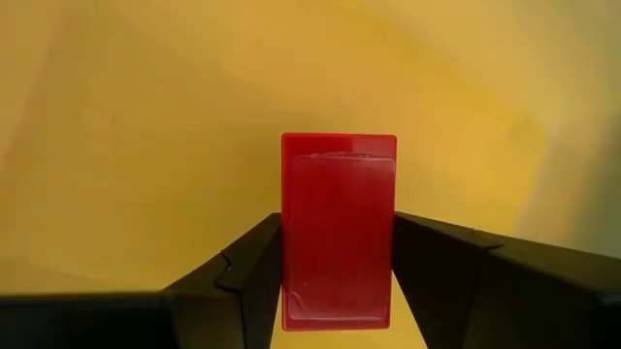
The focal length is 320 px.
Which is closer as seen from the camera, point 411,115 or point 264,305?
point 264,305

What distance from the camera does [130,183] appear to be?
12.1 cm

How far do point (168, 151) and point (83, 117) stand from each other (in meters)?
0.031

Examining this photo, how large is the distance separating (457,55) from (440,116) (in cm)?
3.1

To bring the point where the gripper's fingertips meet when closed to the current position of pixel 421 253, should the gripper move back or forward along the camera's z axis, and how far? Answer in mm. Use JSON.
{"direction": "back", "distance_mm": 30}

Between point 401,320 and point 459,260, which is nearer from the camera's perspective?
point 459,260

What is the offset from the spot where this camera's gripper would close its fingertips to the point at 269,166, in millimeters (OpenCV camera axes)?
(-28, -22, 26)

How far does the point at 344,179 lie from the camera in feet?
0.310

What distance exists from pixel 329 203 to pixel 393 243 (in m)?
0.023

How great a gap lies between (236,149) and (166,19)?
0.181 ft

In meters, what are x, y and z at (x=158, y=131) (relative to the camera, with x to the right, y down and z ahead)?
(-0.059, -0.017, 0.122)

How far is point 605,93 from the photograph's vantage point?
0.185 metres

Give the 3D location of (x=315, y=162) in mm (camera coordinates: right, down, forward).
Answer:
(2, -4, 94)

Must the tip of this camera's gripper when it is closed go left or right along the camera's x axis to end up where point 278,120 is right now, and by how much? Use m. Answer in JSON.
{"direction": "left", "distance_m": 0.024}

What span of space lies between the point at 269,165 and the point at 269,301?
0.216ft

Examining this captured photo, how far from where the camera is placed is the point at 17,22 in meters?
0.105

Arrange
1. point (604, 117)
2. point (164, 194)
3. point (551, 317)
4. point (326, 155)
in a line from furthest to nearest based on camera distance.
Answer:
point (604, 117)
point (164, 194)
point (326, 155)
point (551, 317)

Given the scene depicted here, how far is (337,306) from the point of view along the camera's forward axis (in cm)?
9.6

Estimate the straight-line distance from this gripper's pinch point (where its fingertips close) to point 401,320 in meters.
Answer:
0.088

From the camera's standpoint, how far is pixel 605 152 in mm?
191

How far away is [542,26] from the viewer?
167 mm

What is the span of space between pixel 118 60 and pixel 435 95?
0.452 feet

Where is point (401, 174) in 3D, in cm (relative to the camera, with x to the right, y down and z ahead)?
(4.4, 0.0, 15.4)

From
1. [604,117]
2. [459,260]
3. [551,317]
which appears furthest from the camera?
[604,117]

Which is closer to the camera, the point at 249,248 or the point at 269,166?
the point at 249,248

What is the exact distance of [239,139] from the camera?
5.14 inches

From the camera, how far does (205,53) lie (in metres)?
0.123
